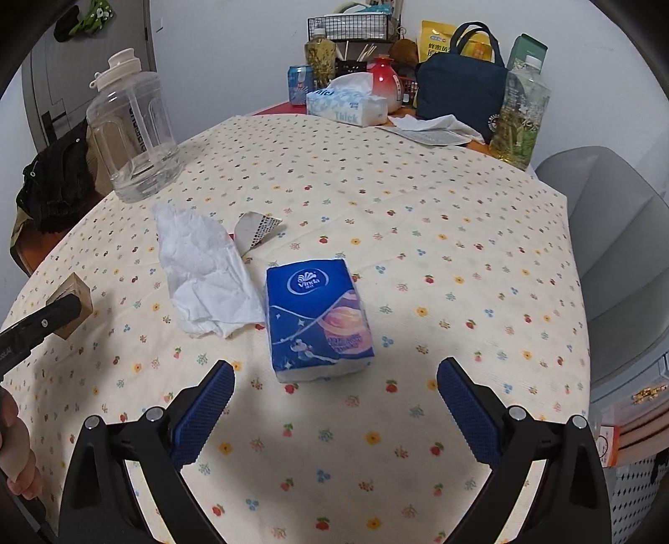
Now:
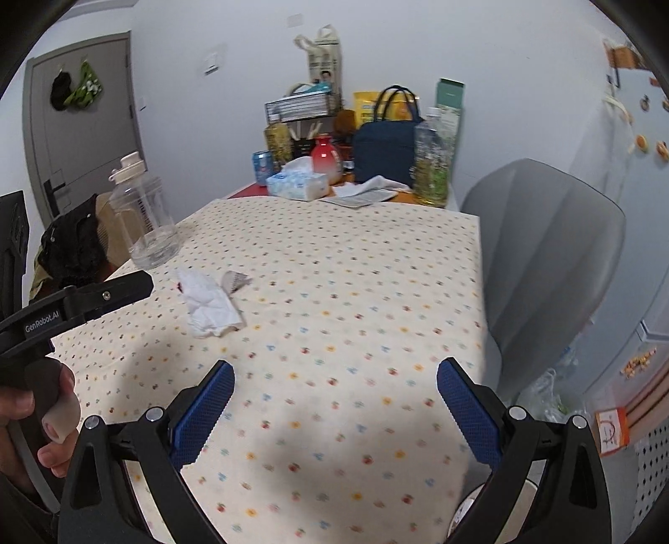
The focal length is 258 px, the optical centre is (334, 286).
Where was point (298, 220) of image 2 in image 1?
[352, 147]
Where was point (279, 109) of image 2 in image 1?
[325, 25]
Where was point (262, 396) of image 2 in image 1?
[316, 474]
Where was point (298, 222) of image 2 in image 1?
[352, 149]
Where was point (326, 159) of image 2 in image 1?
[384, 82]
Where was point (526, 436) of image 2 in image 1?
on the gripper
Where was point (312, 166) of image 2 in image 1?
[370, 85]
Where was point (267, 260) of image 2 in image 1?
[312, 197]
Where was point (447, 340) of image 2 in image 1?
[568, 376]
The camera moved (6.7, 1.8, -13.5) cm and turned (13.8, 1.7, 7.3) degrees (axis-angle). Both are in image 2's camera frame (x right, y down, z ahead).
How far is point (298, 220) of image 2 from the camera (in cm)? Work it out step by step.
Match in image 1: (352, 147)
Lens distortion: too large to triangulate
Estimated depth ≈ 50.5 cm
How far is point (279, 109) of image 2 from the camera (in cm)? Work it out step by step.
Match in image 1: (325, 25)
Lens distortion: too large to triangulate
Estimated depth ≈ 76.8 cm
